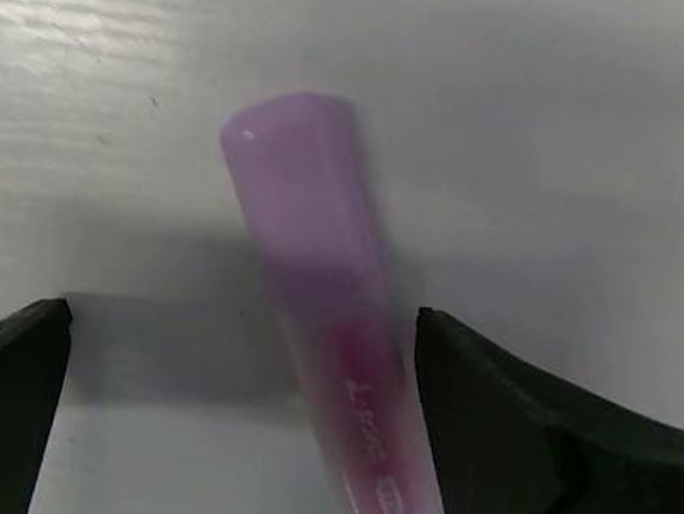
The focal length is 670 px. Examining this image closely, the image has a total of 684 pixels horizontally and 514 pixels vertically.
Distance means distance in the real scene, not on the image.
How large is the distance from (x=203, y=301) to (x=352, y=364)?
0.120 feet

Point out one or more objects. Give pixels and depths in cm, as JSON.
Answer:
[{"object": "purple marker", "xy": [319, 294], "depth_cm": 13.9}]

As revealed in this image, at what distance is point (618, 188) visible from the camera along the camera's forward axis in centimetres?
15.8

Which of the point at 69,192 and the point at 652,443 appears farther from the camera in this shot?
the point at 69,192

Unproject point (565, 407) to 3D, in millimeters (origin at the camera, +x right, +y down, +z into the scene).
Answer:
(29, 20, 92)

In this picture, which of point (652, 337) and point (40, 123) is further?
point (652, 337)

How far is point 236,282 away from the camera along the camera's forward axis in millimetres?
151

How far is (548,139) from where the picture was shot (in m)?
0.152

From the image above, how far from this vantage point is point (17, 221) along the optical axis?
140mm

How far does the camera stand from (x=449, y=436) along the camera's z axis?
12.5 cm

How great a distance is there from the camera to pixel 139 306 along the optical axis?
0.489 ft

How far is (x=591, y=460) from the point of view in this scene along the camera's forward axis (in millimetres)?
74

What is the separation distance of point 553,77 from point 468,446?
0.082 meters

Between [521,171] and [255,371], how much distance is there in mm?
76

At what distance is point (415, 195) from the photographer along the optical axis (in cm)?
15.2

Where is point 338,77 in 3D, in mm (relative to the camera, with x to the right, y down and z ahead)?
(-1, -38, 142)

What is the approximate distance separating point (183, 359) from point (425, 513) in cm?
7.0
